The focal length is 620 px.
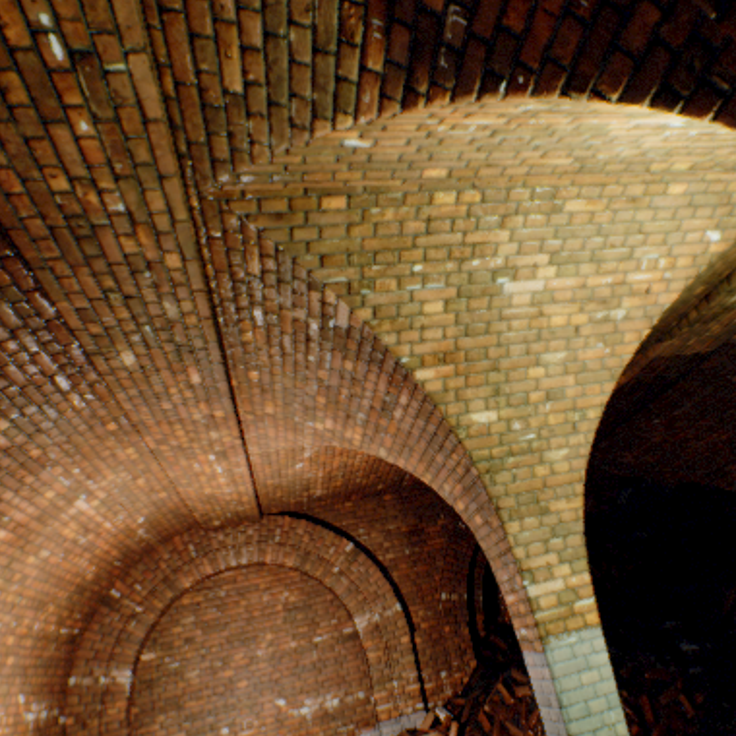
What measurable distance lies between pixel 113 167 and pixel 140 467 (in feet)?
13.9

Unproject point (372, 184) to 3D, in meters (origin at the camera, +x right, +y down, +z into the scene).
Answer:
(0.05, -0.97, 3.42)

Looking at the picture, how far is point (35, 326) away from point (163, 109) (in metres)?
1.93

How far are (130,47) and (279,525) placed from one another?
774 cm

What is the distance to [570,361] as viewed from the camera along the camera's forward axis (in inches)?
173

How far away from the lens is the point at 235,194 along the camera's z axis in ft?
10.9

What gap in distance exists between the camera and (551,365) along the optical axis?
4.38 meters

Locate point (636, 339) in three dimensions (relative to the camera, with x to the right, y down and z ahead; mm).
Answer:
(2029, -209, 4467)

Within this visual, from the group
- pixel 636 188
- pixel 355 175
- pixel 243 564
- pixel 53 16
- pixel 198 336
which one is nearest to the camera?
pixel 53 16

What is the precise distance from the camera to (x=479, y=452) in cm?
438

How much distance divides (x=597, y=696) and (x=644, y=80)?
386 centimetres

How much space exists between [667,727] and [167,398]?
21.3 feet

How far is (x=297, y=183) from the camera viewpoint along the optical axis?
10.9ft

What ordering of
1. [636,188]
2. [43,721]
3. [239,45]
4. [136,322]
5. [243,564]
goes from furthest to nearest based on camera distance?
1. [243,564]
2. [43,721]
3. [136,322]
4. [636,188]
5. [239,45]

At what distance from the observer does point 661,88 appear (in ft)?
5.94

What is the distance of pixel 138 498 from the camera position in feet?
23.7

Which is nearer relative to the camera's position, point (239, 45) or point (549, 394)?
point (239, 45)

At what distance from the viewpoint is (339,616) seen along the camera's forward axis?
9258 mm

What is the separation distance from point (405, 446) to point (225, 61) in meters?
3.28

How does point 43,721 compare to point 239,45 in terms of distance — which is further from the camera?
point 43,721

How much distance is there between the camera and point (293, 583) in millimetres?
9424

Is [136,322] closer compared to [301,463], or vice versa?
[136,322]

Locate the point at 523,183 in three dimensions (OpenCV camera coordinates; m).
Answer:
(0.92, -1.06, 3.59)
